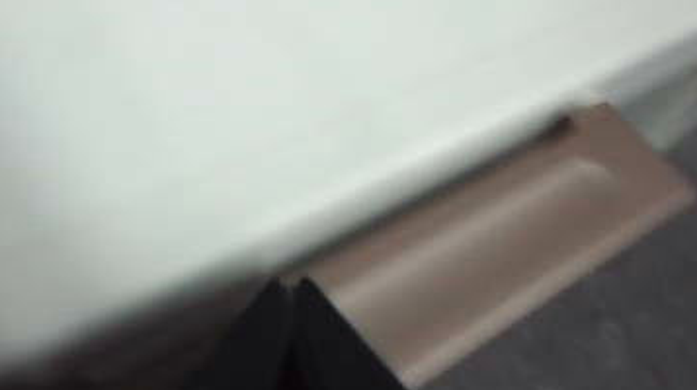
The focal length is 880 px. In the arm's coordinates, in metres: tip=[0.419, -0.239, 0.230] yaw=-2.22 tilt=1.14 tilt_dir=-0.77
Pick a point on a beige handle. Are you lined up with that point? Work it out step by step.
Beige handle: pixel (436, 279)
Going straight down, the gripper lands at: (298, 303)
Offset right in the picture ≈ 0.025 m
Offset up in the picture ≈ 0.013 m
Picture right, in the arm's axes = (cos(yaw), sin(yaw)) = (cos(-2.22), sin(-2.22)) = (-0.605, -0.797)
Picture up, in the arm's axes = (-sin(yaw), cos(yaw)) = (0.797, -0.605)
Move = offset right × picture right + offset up × picture up = 0.025 × (-0.605, -0.797) + 0.013 × (0.797, -0.605) = (-0.005, -0.028) m
New position = tip + move = (0.419, -0.239) + (-0.005, -0.028) = (0.414, -0.267) m
Length of the move = √((-0.005)² + (-0.028)²) = 0.028 m
Lined up (within 0.02 m)? 0.028 ≥ 0.02, so no
